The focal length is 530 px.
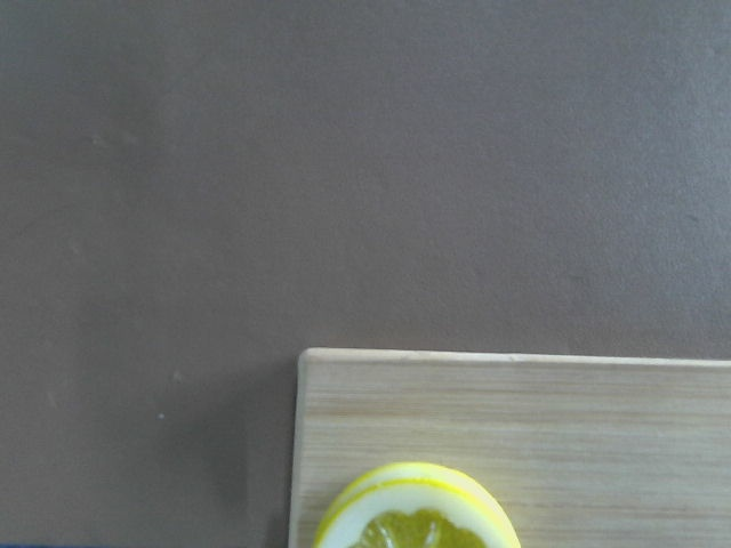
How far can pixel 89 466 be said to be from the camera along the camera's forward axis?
177 millimetres

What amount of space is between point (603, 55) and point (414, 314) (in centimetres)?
11.8

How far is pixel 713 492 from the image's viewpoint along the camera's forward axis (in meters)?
0.156

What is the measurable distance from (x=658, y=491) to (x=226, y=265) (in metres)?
0.154

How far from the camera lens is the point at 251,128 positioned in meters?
0.192

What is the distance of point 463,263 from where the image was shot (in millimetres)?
183

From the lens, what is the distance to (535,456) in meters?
0.158

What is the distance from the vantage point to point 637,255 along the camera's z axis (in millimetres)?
182

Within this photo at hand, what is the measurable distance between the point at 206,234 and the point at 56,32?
99 mm

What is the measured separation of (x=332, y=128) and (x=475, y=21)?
0.219 ft

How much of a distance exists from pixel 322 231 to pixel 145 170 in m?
0.068

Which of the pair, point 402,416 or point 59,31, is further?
point 59,31

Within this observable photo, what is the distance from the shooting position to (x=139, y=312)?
0.604 feet

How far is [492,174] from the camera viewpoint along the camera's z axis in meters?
0.187

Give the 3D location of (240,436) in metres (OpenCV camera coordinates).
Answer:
(-0.042, 0.055, 0.177)

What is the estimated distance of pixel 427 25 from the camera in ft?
0.642

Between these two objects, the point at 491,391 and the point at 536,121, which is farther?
the point at 536,121

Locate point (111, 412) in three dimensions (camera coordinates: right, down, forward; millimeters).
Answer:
(-87, 48, 179)

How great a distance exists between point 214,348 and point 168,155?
72mm

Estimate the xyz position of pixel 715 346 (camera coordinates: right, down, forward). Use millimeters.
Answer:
(117, 25, 177)

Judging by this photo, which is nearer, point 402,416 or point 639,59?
point 402,416
